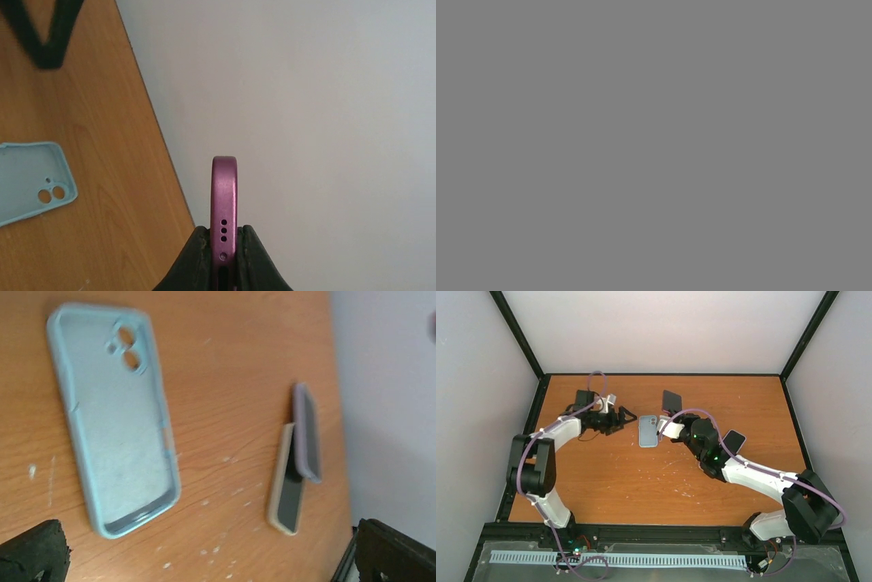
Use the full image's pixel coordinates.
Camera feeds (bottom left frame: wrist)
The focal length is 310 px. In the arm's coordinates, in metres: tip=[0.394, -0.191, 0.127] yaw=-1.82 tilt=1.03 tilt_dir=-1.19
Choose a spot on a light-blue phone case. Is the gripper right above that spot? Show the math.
Light-blue phone case: at (111, 419)
Where the gripper would land: (32, 503)
Error right in the image ≈ 0.048 m
Error up in the image ≈ 0.052 m
Image right, in the arm's axes = (cos(yaw), sin(yaw)) = (cos(-1.82), sin(-1.82)) = (-0.247, -0.969)
Image up, in the arm's axes = (-sin(yaw), cos(yaw)) = (0.969, -0.247)
Move = error right × image right + error up × image up = 0.048 × (-0.247, -0.969) + 0.052 × (0.969, -0.247) = (0.039, -0.059) m
Target = tip + move = (0.394, -0.191) + (0.039, -0.059) = (0.433, -0.250) m
Distance to move = √(0.039² + (-0.059)²) = 0.071 m
Lined up (within 0.02 m)? 0.071 ≥ 0.02, so no
